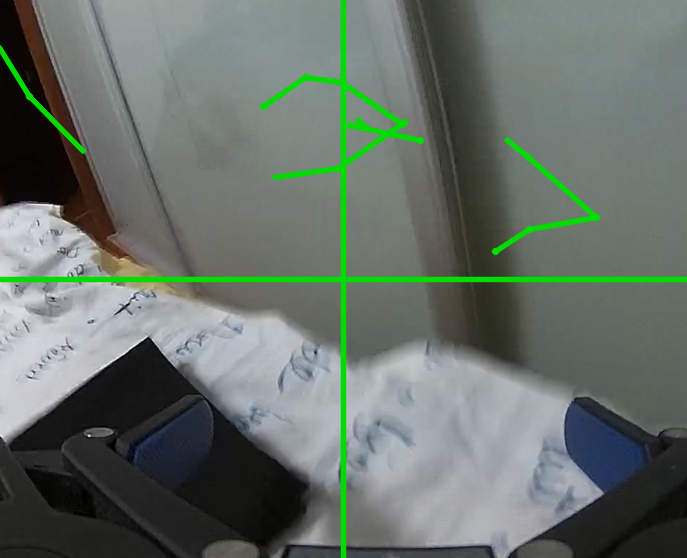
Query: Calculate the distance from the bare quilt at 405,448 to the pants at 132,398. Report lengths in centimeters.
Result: 11.5 cm.
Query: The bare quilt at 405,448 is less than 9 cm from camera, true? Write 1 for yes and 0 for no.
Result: 0
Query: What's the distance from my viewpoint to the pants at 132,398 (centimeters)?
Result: 20.8 cm.
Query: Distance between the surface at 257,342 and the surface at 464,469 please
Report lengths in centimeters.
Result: 12.2 cm.
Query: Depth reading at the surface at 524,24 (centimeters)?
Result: 34.1 cm.
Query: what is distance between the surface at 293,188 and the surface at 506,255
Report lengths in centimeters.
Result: 28.4 cm.
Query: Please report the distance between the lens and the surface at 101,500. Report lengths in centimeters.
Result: 7.1 cm.
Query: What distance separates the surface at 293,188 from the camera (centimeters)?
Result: 64.7 cm.
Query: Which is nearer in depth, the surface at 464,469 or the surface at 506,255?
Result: The surface at 464,469.
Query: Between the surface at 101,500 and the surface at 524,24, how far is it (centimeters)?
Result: 38.7 cm.
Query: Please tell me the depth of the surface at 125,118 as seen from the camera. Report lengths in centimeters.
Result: 99.3 cm.
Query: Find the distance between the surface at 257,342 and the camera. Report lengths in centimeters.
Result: 24.9 cm.
